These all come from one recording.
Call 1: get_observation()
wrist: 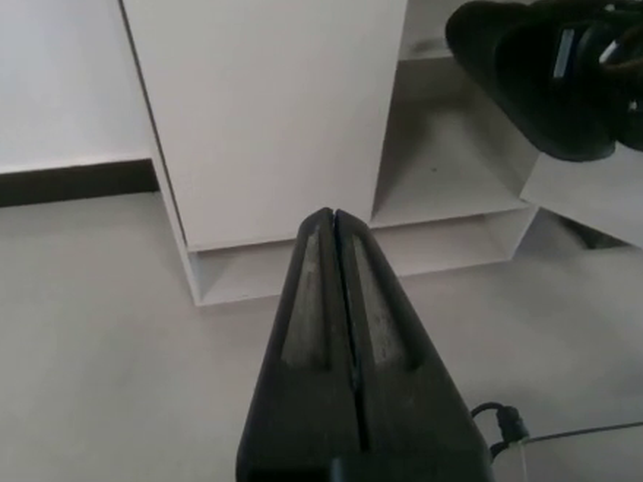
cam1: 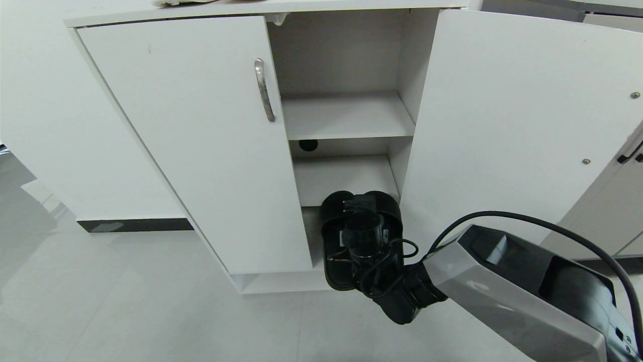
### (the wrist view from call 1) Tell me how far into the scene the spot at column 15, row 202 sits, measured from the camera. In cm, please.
47 cm.

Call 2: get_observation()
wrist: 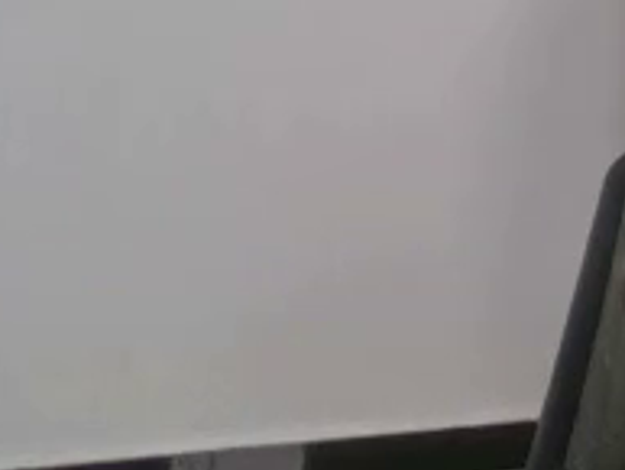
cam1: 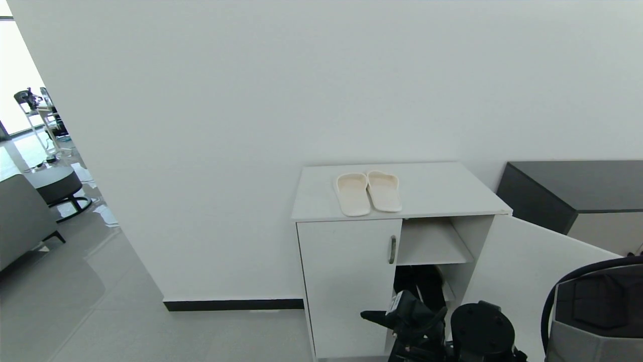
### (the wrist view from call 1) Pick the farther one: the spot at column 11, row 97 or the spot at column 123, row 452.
The spot at column 11, row 97.

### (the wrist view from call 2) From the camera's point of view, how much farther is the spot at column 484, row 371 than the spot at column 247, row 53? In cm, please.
12 cm.

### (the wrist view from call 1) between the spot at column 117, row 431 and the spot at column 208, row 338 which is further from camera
The spot at column 208, row 338.

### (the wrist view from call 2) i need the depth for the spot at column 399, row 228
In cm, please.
51 cm.

